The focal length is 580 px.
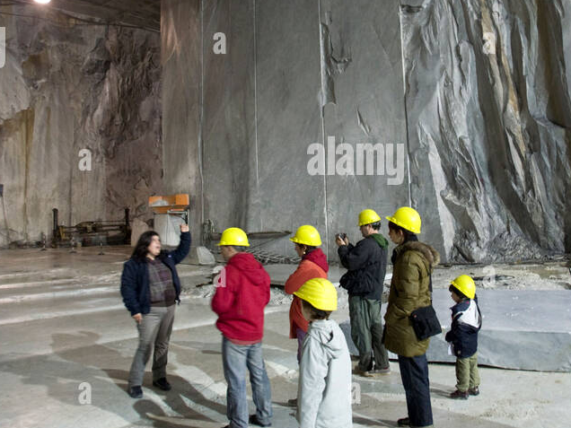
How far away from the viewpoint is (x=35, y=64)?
20609 mm

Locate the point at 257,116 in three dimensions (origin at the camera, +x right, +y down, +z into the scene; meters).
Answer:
(-0.52, -1.97, 11.85)

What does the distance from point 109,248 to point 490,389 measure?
17211 millimetres

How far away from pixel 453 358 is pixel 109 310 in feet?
14.3

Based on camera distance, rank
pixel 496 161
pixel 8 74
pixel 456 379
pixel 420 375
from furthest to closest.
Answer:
pixel 8 74
pixel 496 161
pixel 456 379
pixel 420 375

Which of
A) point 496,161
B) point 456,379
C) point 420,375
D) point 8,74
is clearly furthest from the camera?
point 8,74

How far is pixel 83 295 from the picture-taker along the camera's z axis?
8744 mm

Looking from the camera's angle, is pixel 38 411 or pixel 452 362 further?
pixel 452 362

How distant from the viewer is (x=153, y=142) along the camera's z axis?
2249cm

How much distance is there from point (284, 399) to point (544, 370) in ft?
6.71

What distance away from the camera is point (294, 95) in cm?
1112

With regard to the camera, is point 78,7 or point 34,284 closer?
point 34,284

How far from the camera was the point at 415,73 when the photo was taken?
371 inches

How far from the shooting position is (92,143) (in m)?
21.9

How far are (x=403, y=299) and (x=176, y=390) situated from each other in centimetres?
189

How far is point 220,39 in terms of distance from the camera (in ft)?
41.8

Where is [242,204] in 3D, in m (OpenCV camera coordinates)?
(-0.82, -0.21, 12.18)

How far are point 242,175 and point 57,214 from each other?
11.1 meters

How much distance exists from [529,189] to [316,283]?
6.71 metres

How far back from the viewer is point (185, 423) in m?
3.83

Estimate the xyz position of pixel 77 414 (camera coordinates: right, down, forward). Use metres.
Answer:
(-1.26, 1.24, 3.83)

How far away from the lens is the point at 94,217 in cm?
2182

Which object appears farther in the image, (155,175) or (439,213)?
(155,175)
